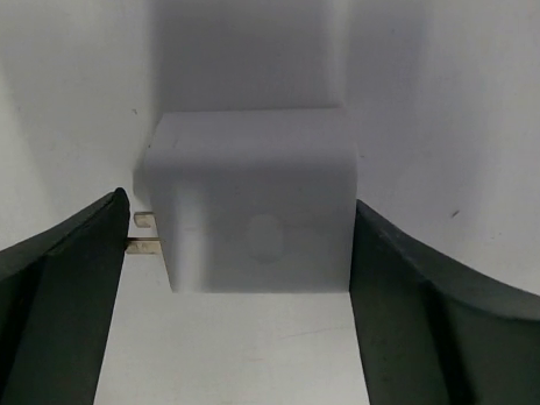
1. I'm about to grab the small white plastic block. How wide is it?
0.053m.
